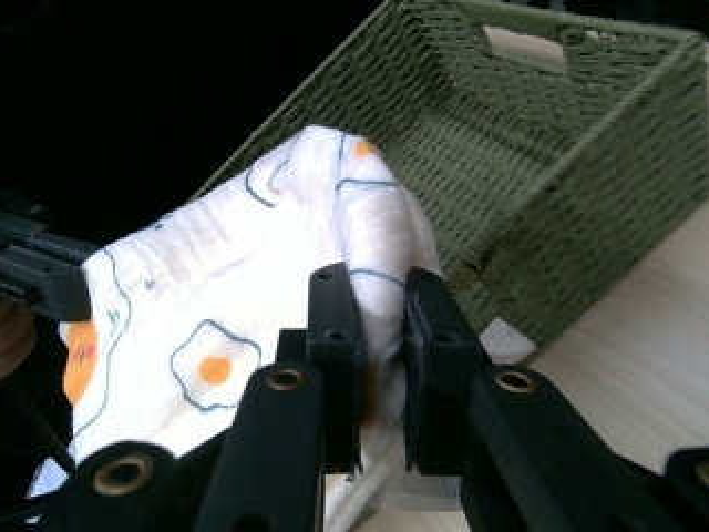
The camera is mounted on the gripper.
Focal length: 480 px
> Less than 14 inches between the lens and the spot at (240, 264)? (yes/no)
yes
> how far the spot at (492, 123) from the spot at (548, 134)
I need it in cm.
5.5 centimetres
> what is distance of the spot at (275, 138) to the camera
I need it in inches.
16.7 inches
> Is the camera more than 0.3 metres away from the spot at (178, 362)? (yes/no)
no
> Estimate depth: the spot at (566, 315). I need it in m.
0.304 metres
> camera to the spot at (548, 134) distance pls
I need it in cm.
40.0 centimetres
